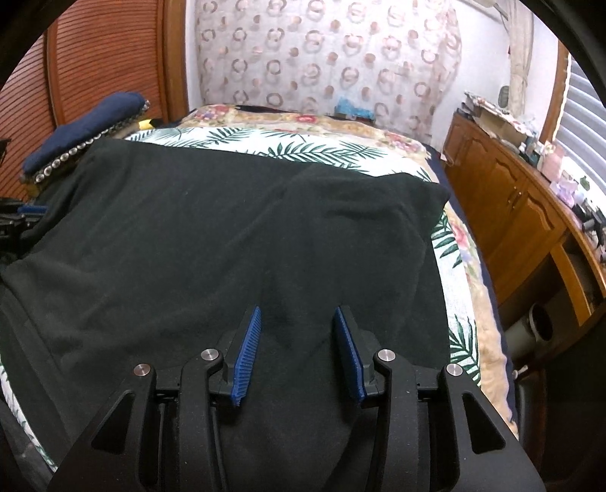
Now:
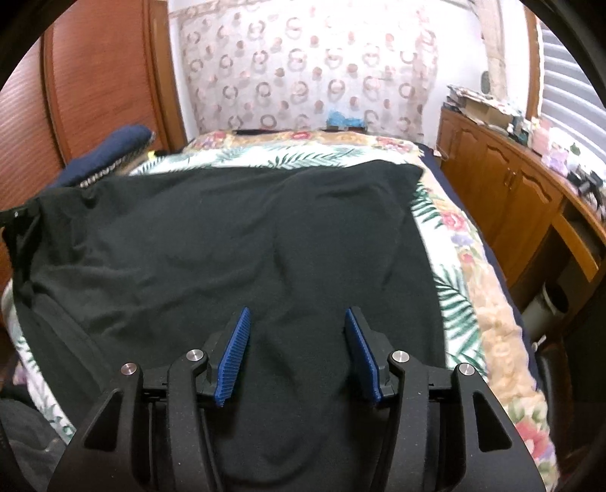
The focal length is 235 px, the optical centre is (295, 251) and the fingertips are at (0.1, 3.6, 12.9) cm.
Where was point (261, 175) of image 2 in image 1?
[263, 169]
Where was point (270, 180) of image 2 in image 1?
[273, 178]
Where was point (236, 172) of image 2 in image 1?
[233, 161]
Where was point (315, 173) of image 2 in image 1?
[326, 178]
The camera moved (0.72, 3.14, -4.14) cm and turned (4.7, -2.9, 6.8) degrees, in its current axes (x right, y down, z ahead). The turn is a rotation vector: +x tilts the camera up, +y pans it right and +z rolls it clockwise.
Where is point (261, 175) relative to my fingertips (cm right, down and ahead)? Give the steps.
Same point in image 1: (263, 169)
Lens distortion: small
Corrected for the turn = (263, 169) rotated by (-4.7, 2.9, -6.8) degrees = (268, 194)
Parallax in y = 194 - 175 = 19 px
Pixels from centre = 194 - 251 = -57 px
Depth = (focal length * move down - pixels from centre * move ahead) / parallax = (235 * 3.14 - (-57) * (-4.14)) / 19 = (737.9 - 235.98) / 19 = 501.92 / 19 = 26.4 cm
Right of the camera ≈ -4.0 cm
Down from the camera ≈ -9.0 cm
From the fingertips = (right, down, depth) - fingertips = (-4.0, -9.0, 26.4) - (0.1, 3.6, 12.9) = (-4.1, -12.6, 13.5) cm
Would the fingertips close on that exact spot? no
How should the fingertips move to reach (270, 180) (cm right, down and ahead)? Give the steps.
Same point in image 1: (273, 178)
Lens distortion: small
Corrected for the turn = (273, 178) rotated by (-4.7, 2.9, -6.8) degrees = (278, 201)
Parallax in y = 201 - 180 = 21 px
Pixels from centre = 201 - 251 = -50 px
Depth = (focal length * move down - pixels from centre * move ahead) / parallax = (235 * 3.14 - (-50) * (-4.14)) / 21 = (737.9 - 207) / 21 = 530.9 / 21 = 25.3 cm
Right of the camera ≈ -2.9 cm
Down from the camera ≈ -7.9 cm
From the fingertips = (right, down, depth) - fingertips = (-2.9, -7.9, 25.3) - (0.1, 3.6, 12.9) = (-3.0, -11.5, 12.4) cm
Would the fingertips close on that exact spot? no
